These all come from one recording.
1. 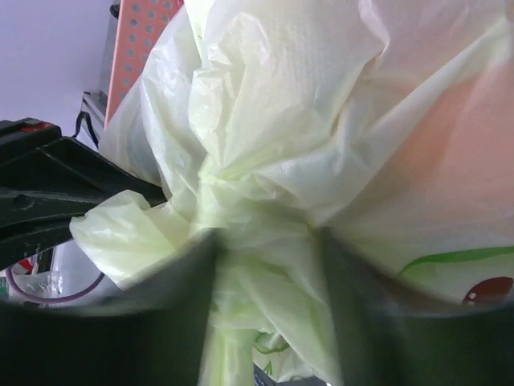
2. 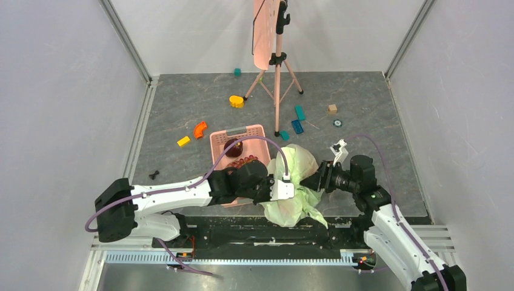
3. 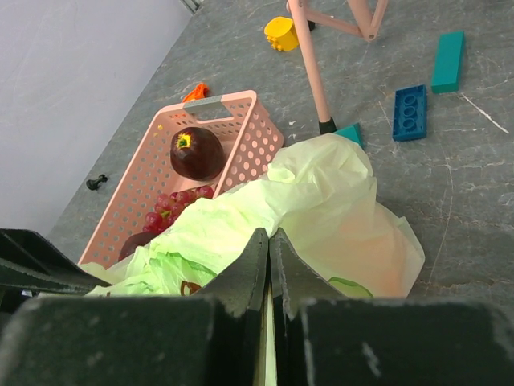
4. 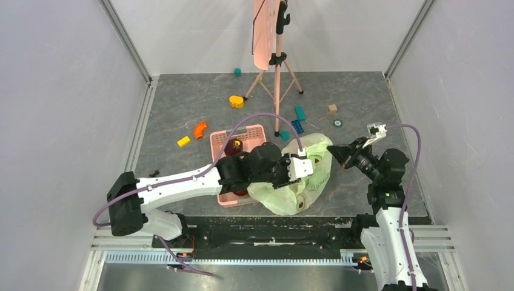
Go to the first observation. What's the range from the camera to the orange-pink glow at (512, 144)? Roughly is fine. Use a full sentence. The distance between the camera and the orange-pink glow at (512, 144) comes out to 0.11 meters.
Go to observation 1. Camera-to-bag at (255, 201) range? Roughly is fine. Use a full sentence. Along the camera's viewing axis, the bag at (255, 201) is 0.12 meters out.
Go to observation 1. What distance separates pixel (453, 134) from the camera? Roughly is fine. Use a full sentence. The camera is separated from pixel (453, 134) by 0.11 meters.
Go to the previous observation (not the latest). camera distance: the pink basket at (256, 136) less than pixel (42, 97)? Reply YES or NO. YES.
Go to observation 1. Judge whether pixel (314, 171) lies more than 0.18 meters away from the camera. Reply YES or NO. NO.
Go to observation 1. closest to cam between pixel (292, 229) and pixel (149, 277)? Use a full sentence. When pixel (292, 229) and pixel (149, 277) are compared by distance to the camera, the closer is pixel (149, 277).
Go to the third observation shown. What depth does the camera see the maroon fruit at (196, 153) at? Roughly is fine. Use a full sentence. The distance between the camera and the maroon fruit at (196, 153) comes out to 0.47 meters.
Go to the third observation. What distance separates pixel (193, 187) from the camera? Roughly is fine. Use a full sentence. Relative to the camera, pixel (193, 187) sits at a depth of 0.52 meters.
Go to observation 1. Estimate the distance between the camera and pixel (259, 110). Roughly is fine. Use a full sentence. Looking through the camera, pixel (259, 110) is about 0.12 meters away.
